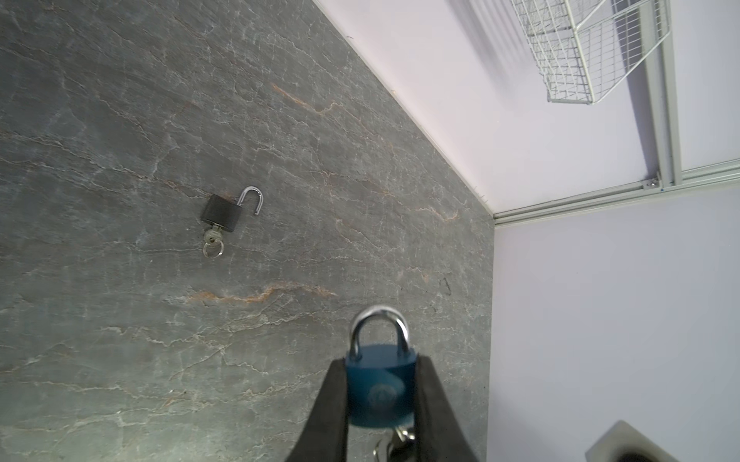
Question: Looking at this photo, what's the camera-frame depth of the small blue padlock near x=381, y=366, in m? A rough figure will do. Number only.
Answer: 0.09

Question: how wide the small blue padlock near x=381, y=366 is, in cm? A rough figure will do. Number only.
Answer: 2

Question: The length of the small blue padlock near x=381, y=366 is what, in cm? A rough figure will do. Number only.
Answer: 4

